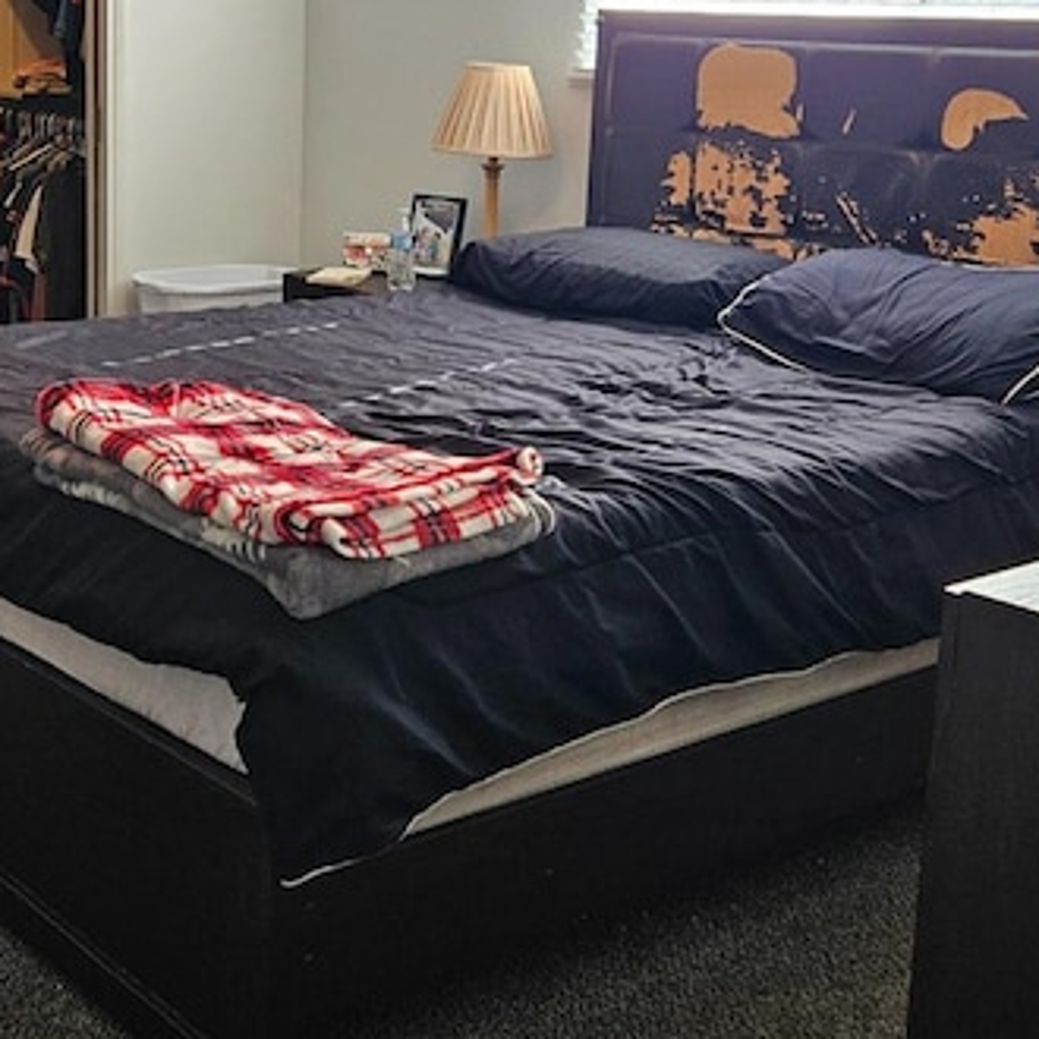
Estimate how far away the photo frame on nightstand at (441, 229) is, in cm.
497.3
